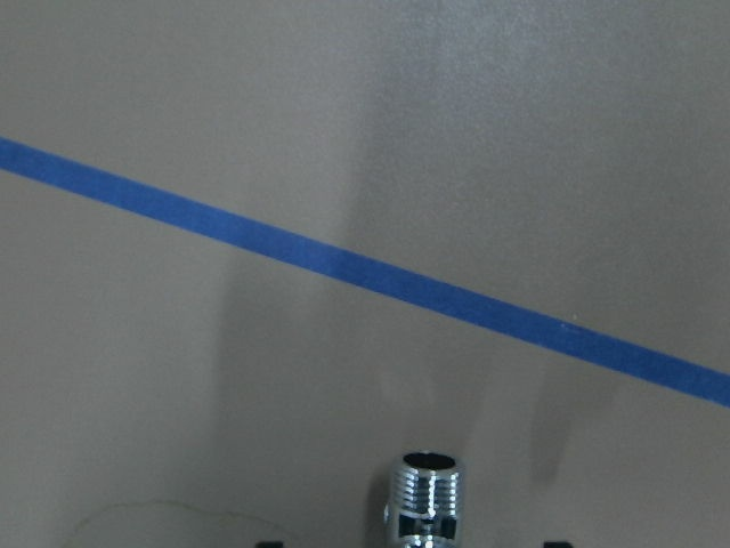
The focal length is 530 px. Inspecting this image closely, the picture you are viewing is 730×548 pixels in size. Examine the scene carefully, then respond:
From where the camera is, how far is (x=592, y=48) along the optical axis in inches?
6.49

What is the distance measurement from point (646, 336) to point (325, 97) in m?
0.13

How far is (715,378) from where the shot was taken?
16.7 centimetres

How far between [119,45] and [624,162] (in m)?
0.16

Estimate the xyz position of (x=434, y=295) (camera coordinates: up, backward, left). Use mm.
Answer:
(-7, -169, -22)

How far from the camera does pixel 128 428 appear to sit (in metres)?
0.17

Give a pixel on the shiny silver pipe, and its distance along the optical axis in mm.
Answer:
(431, 497), 138 mm

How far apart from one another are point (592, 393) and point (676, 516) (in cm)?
4.9

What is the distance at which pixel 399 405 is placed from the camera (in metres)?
0.17

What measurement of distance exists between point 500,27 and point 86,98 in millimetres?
133

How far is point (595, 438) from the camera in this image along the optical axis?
0.17m

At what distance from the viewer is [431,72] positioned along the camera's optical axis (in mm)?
166

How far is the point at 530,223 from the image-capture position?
0.17m

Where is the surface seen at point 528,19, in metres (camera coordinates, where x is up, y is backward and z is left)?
(0.079, -0.165, -0.052)

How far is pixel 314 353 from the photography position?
0.17 m
